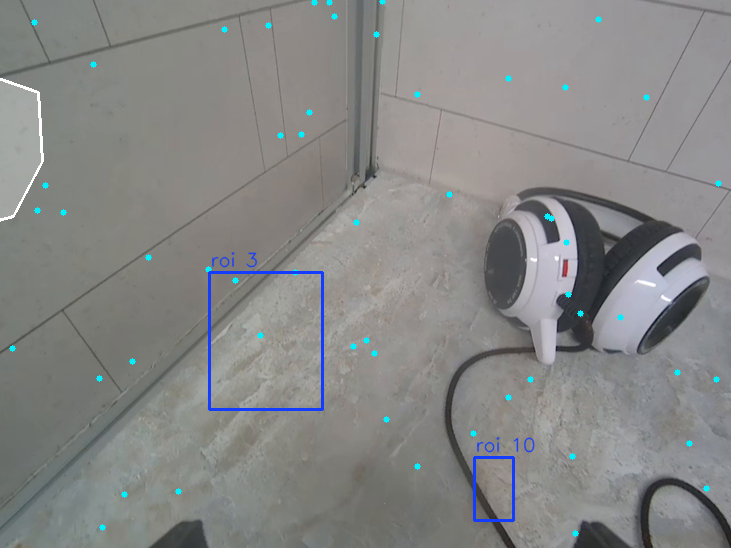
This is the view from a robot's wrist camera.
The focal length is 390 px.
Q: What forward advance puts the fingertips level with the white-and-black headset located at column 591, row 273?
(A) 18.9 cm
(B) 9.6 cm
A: A
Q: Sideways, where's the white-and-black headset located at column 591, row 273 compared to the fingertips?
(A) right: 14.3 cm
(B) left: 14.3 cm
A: A
